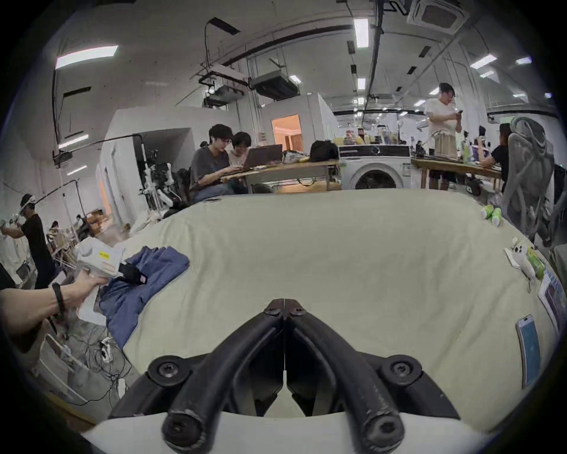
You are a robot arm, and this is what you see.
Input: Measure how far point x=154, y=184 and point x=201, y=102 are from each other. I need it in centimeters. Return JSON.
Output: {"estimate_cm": 416}
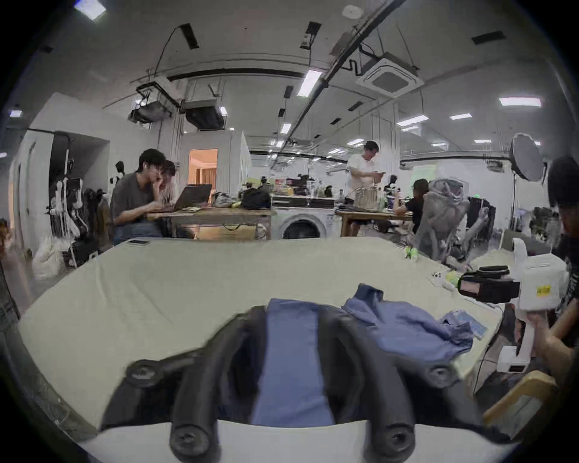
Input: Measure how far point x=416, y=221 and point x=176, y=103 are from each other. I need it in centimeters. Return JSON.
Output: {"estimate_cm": 640}
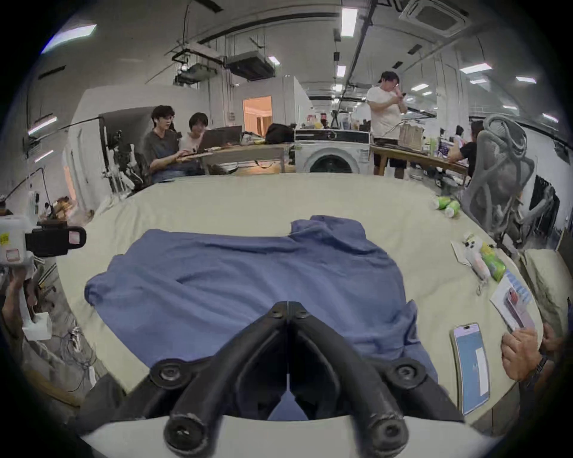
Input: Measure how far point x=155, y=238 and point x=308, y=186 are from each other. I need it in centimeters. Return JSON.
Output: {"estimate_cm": 62}
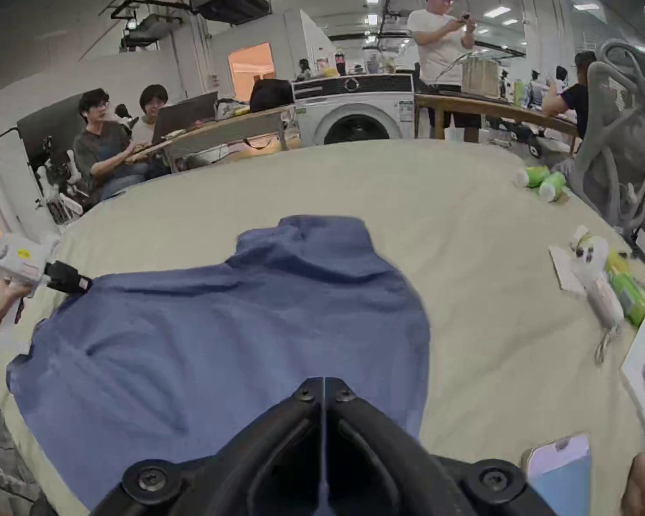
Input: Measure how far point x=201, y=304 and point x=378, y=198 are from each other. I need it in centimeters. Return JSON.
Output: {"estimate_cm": 33}
